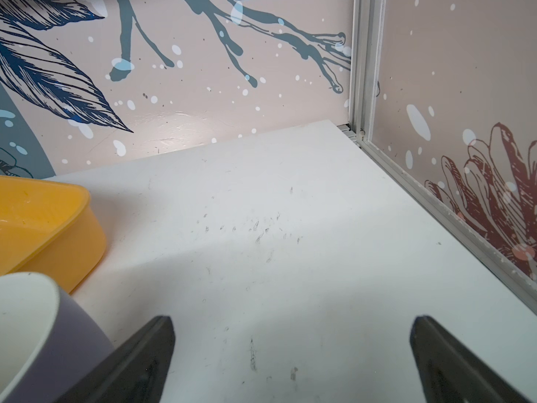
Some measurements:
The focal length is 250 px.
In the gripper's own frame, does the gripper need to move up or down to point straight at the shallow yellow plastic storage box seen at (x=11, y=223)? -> Down.
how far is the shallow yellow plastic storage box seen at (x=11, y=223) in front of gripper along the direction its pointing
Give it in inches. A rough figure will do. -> Around 8 inches.
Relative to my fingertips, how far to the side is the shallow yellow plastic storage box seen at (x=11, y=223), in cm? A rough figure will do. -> 37 centimetres to the left.
